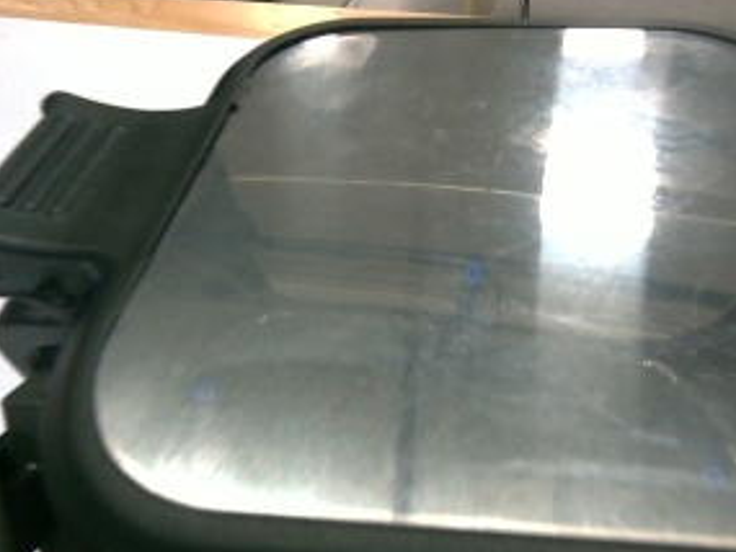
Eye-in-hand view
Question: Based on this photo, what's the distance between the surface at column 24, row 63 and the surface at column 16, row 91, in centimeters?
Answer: 2.4 centimeters

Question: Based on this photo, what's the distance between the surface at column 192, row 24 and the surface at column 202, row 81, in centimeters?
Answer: 7.9 centimeters

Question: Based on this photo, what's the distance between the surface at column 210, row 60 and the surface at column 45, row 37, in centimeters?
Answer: 9.3 centimeters

